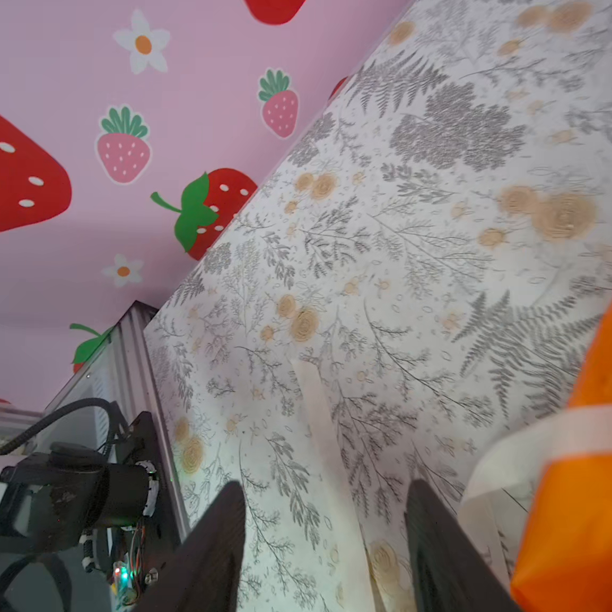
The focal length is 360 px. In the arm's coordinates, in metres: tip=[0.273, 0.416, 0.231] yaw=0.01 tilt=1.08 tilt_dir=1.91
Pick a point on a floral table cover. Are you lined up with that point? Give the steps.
Floral table cover: pixel (541, 123)
Spot straight below the gripper: (477, 511)
Offset right in the image ~ 0.125 m
Offset up in the image ~ 0.300 m
Image right, in the arm's axes = (cos(yaw), sin(yaw)) = (cos(0.01), sin(0.01)) = (1.000, 0.010)
Image up, in the arm's axes = (-sin(yaw), cos(yaw)) = (-0.010, 1.000)
Move = offset right * image right + offset up * image up = 0.125 * (1.000, 0.010) + 0.300 * (-0.010, 1.000) = (0.122, 0.301) m
New position = tip + move = (0.273, 0.416) + (0.122, 0.301) = (0.395, 0.717) m
Length of the move = sqrt(0.122**2 + 0.301**2) = 0.325 m
Lined up (within 0.02 m)? 0.325 >= 0.02, so no
